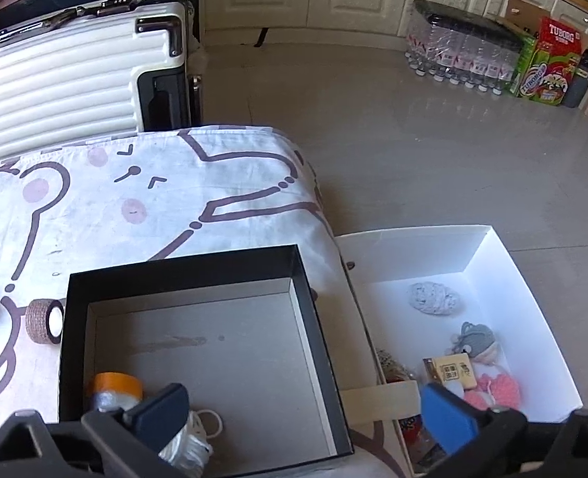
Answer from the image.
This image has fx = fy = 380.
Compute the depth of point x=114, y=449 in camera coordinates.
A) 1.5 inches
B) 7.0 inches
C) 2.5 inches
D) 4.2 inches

C)

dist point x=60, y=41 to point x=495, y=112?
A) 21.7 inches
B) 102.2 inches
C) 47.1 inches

C)

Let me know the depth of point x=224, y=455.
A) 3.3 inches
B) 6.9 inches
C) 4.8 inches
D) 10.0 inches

D)

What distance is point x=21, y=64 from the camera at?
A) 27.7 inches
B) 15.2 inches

B)

